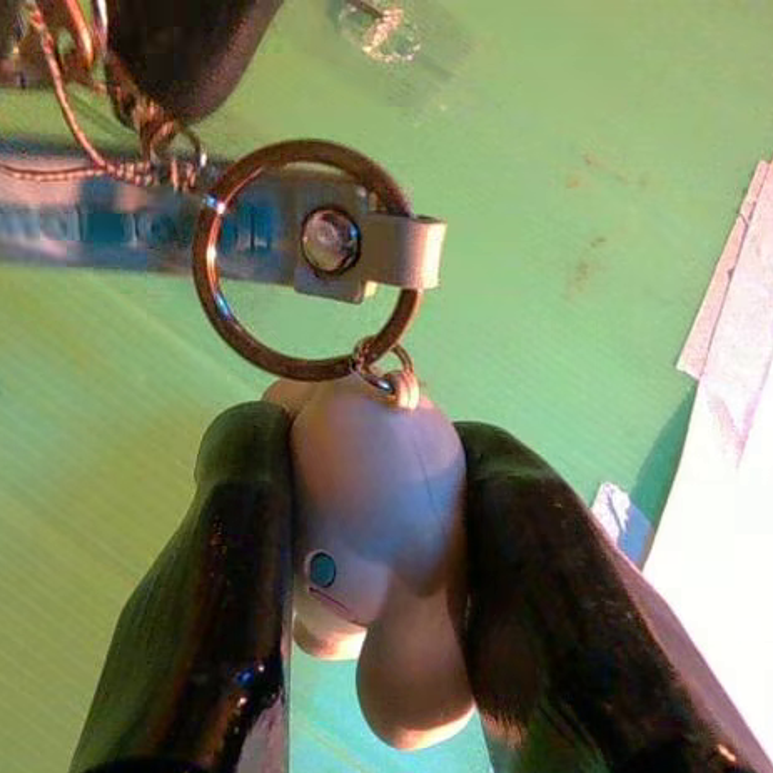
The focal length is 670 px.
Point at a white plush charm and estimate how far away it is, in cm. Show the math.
Location: (379, 468)
Edge pixels: (359, 378), (403, 748)
Size in pixels = √((403 − 359)² + (748 − 378)²) = 373 px
Physical size ≈ 4.6 cm
Depth = focal length × physical size / size in pixels = 670 × 4.6 / 373 = 8.3 cm
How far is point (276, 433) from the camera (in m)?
0.089
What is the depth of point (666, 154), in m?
0.246
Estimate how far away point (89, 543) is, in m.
0.141
